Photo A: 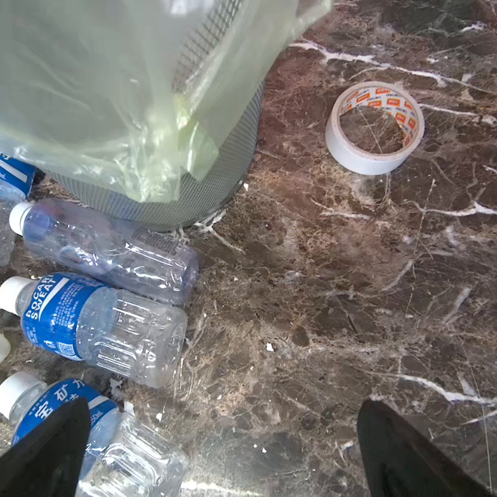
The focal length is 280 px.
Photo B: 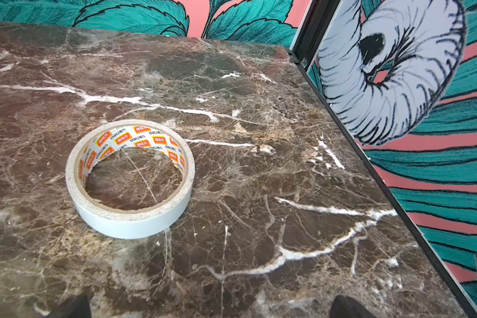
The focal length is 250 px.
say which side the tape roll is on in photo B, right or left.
left
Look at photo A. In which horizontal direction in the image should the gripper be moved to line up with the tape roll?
right
